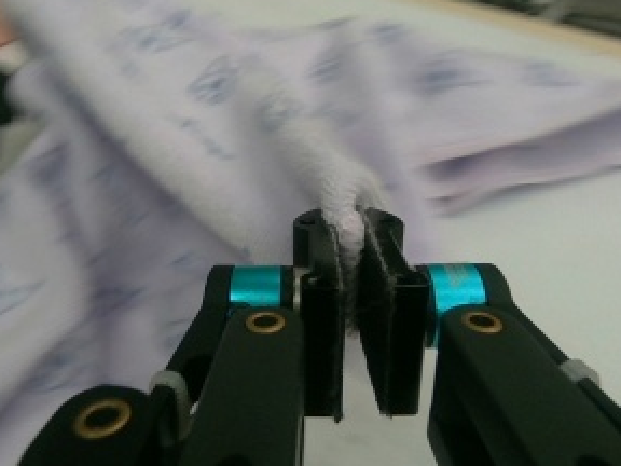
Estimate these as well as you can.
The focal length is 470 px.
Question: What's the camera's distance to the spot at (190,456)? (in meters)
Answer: 0.05 meters

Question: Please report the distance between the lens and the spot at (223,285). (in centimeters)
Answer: 9 centimeters

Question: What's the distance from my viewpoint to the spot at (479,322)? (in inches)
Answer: 3 inches

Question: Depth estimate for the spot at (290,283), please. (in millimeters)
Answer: 87 millimeters

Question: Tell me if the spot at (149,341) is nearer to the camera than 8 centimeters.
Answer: no

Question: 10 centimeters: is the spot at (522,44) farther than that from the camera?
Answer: yes

